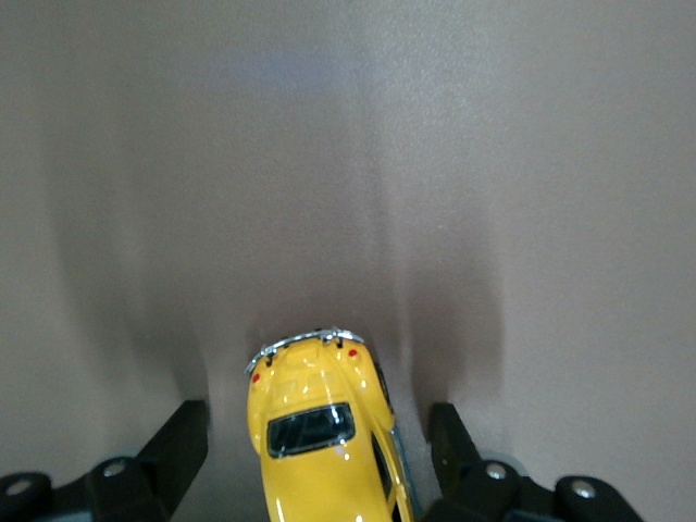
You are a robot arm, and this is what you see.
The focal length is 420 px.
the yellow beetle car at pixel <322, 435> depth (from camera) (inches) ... 4.7
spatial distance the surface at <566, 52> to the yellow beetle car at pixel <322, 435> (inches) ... 5.4
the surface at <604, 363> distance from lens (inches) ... 5.4
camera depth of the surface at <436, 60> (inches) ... 5.1
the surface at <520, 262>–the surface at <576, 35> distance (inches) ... 2.8
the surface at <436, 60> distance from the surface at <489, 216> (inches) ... 2.0
